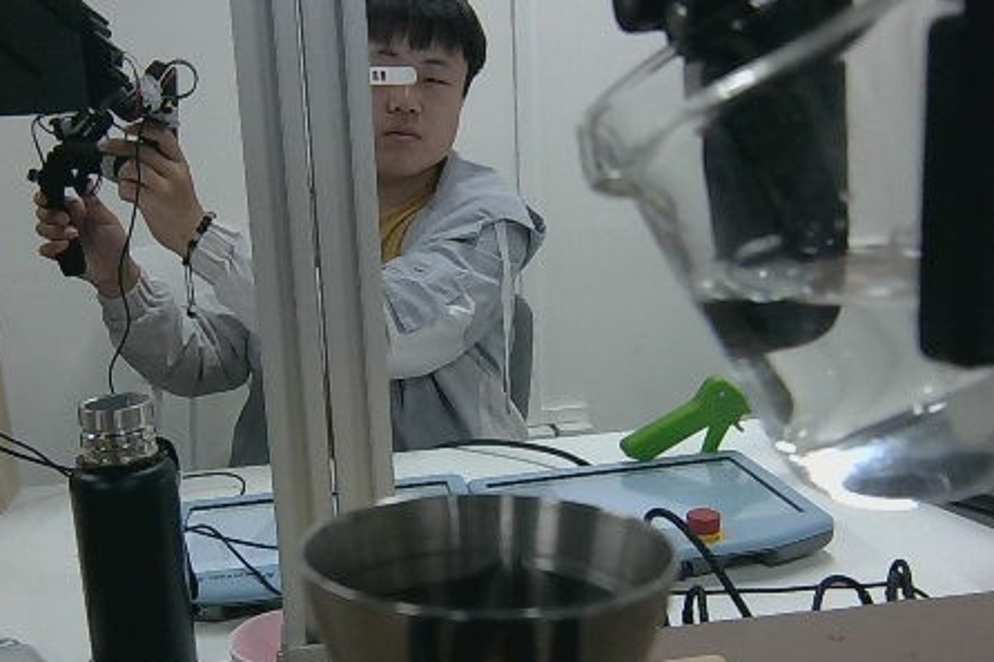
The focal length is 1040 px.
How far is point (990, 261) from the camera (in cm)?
13.7
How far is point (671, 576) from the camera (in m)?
0.149
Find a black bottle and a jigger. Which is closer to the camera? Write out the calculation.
Black bottle: pixel (123, 484), depth ≈ 67.3 cm
Jigger: pixel (484, 620), depth ≈ 13.3 cm
Compare the depths: 13.3 < 67.3
Answer: jigger
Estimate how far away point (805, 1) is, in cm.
14.8
